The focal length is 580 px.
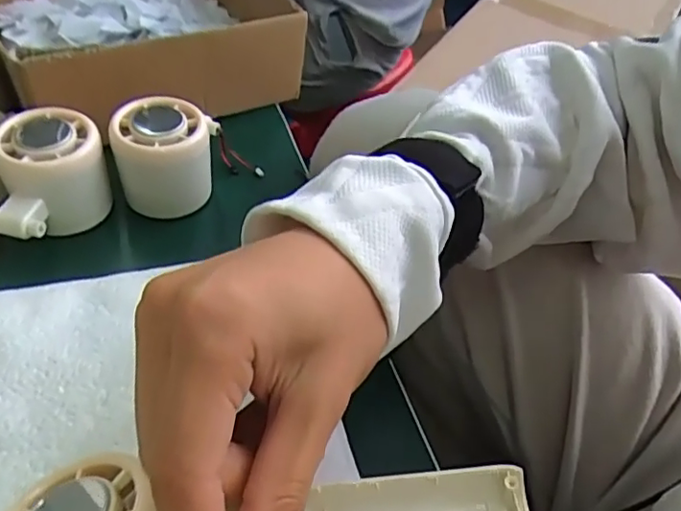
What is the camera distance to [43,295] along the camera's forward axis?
0.30m

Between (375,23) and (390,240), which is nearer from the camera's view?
(390,240)

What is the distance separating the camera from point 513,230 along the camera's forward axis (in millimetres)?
289

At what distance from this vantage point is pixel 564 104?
0.947 ft

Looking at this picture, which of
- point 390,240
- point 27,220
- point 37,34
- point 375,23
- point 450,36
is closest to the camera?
point 390,240

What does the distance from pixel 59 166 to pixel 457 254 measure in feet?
0.71

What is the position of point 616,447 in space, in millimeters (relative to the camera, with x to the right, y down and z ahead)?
(173, 121, 366)

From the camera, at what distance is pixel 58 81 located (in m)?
0.34

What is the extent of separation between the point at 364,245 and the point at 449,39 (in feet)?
1.49

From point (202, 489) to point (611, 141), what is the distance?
0.24m

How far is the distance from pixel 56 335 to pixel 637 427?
0.34m

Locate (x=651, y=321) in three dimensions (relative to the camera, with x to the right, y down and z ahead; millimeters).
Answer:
(190, 40, 355)

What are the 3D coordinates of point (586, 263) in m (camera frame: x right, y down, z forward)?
(0.144, 0.005, 0.340)

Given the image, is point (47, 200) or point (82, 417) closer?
point (82, 417)

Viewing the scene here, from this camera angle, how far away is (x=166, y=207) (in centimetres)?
35.5

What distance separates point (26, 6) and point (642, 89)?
1.471 ft

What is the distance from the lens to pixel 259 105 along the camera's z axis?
1.485 ft

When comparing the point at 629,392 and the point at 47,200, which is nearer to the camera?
the point at 47,200

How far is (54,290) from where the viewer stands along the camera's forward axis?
1.003ft

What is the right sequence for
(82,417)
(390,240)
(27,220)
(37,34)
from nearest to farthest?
(390,240) → (82,417) → (27,220) → (37,34)

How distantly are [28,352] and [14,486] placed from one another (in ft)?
0.22

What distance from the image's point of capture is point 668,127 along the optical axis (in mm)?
289

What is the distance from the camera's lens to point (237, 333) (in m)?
0.16
